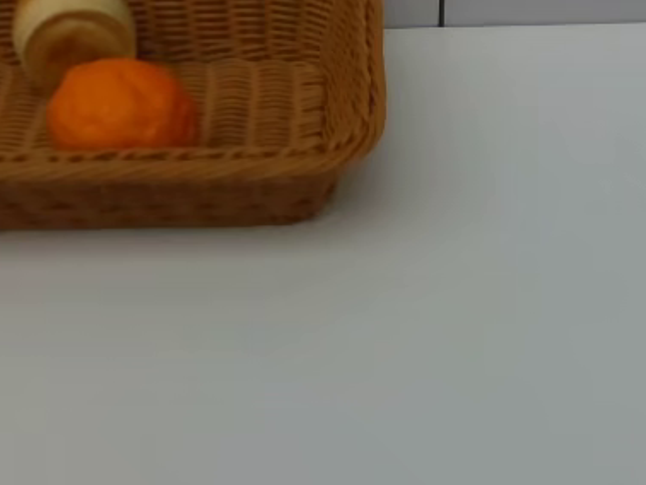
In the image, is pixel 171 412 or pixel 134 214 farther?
pixel 134 214

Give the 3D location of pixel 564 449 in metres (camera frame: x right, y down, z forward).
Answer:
(0.105, 0.090, 0.439)

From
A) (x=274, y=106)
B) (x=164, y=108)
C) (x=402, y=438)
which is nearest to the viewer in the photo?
(x=402, y=438)

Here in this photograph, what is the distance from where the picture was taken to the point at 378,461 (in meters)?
0.44

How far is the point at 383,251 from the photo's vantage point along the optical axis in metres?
0.53

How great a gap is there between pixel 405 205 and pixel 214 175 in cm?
12.0

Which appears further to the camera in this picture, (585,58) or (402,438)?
(585,58)

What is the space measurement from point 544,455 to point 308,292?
145 mm

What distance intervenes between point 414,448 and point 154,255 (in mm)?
179

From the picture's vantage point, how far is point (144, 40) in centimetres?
64.5

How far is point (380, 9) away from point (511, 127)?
0.10m

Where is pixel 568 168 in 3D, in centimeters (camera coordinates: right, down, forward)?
(13.7, -4.1, 57.2)

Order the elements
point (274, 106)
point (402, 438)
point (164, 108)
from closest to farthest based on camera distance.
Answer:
point (402, 438) → point (164, 108) → point (274, 106)

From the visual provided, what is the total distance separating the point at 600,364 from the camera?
0.47 metres

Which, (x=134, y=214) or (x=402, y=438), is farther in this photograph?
(x=134, y=214)

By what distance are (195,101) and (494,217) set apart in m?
0.20

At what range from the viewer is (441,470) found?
0.43m

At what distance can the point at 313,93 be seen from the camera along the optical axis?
0.62 m

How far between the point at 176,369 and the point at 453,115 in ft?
0.78

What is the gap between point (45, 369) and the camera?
487mm

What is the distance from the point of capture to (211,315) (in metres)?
0.51

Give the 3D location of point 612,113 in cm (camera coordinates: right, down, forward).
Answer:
(17.0, -7.6, 60.5)

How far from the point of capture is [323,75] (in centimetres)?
62.9
